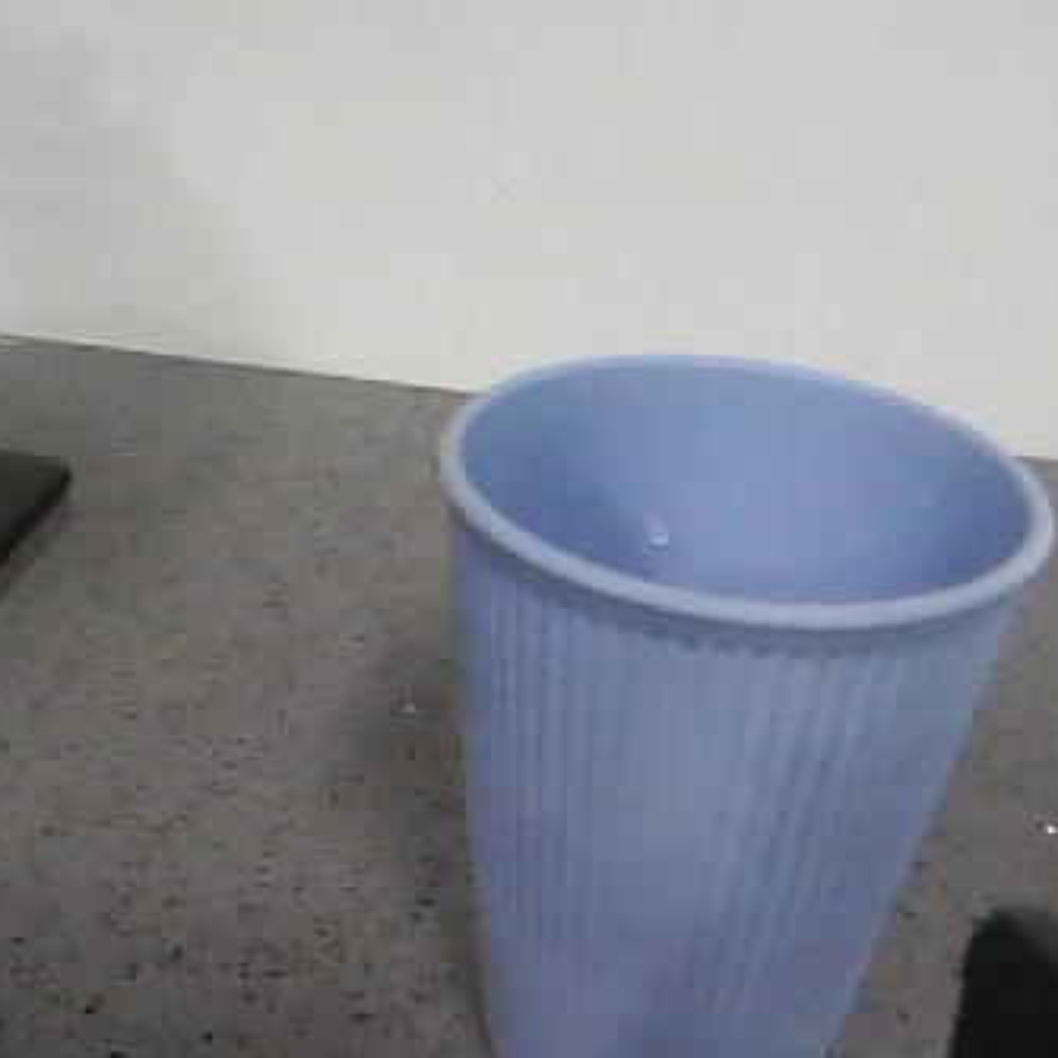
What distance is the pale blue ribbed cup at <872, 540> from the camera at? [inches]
9.3 inches
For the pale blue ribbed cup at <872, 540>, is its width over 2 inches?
yes
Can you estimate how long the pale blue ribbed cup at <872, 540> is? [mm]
119 millimetres
